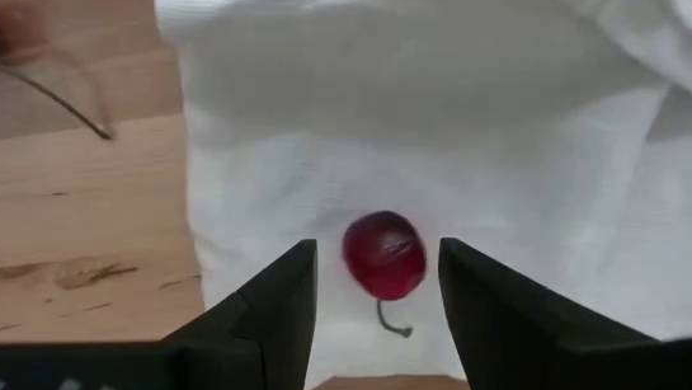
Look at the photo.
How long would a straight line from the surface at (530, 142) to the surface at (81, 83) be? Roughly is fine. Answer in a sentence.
The surface at (530, 142) and the surface at (81, 83) are 5 inches apart.
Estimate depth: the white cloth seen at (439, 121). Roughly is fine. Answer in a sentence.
The z-distance from the camera to the white cloth seen at (439, 121) is 4 inches.
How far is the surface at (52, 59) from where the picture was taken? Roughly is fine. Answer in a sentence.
The camera is separated from the surface at (52, 59) by 4 inches.
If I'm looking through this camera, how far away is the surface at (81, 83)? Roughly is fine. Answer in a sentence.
The surface at (81, 83) has a depth from the camera of 4 inches.
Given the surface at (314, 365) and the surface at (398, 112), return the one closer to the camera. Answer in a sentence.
Of the surface at (314, 365) and the surface at (398, 112), the camera is closer to the surface at (398, 112).
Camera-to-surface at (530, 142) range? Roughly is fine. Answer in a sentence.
The estimated depth of the surface at (530, 142) from the camera is 4 inches.
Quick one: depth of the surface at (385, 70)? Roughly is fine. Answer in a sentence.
The picture puts the surface at (385, 70) at a depth of 4 inches.
